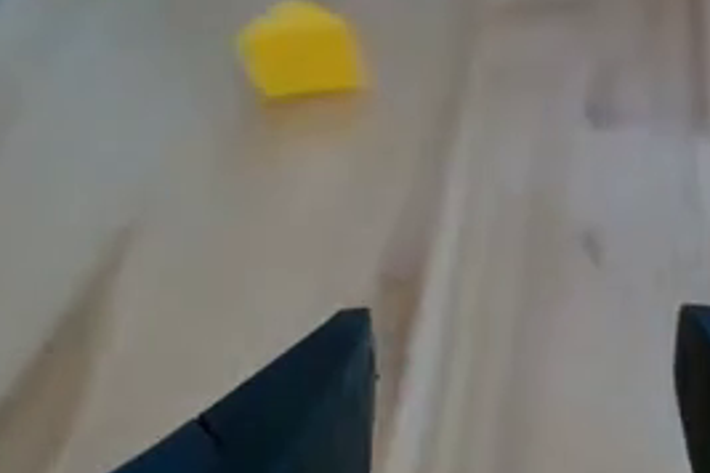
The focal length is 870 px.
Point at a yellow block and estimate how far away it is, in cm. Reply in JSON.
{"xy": [296, 46], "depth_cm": 31.1}
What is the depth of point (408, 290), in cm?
26.8
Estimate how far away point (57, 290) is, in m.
0.280
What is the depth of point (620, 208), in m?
0.280
